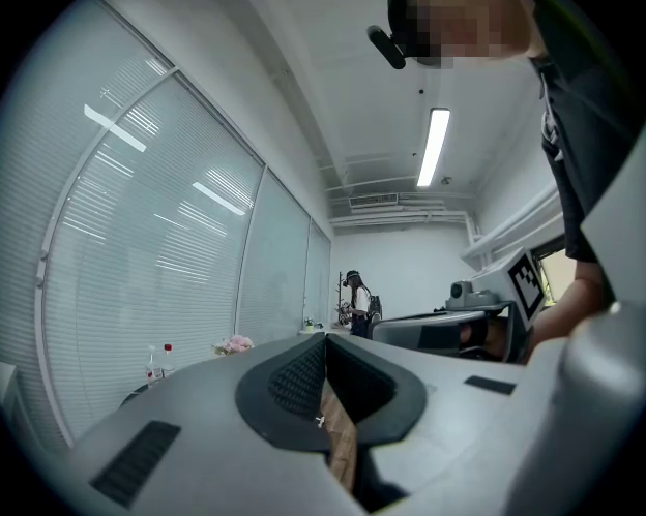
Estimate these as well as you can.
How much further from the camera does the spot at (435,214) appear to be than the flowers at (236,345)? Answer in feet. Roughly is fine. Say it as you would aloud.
Seven feet
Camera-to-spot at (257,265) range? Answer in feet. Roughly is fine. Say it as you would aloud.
Four feet
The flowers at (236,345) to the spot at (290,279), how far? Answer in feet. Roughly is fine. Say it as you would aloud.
Four feet
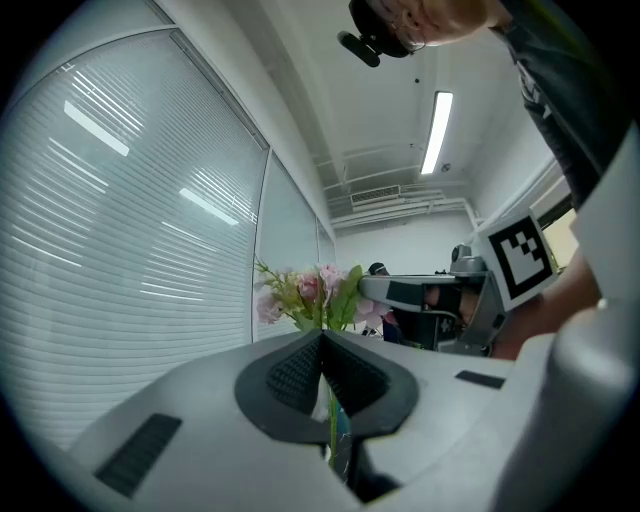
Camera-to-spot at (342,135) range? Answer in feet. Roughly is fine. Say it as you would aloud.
Six feet
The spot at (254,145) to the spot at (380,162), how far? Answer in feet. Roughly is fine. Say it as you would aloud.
Eight feet
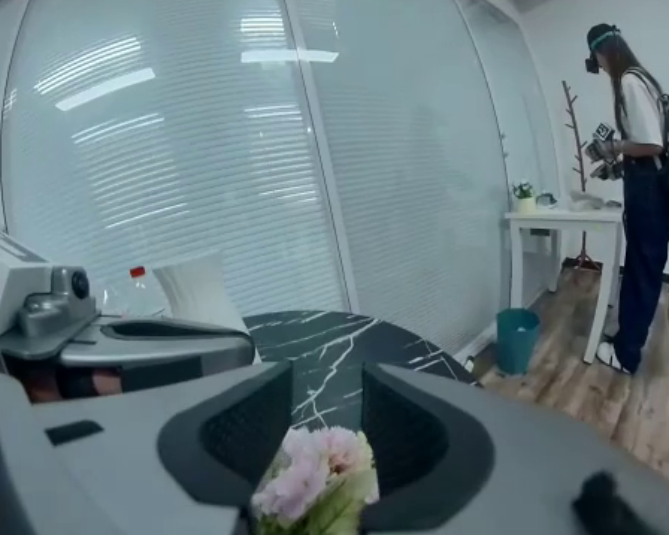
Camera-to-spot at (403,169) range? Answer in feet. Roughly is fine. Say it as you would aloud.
Three feet
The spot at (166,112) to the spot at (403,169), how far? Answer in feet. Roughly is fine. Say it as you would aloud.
Three feet
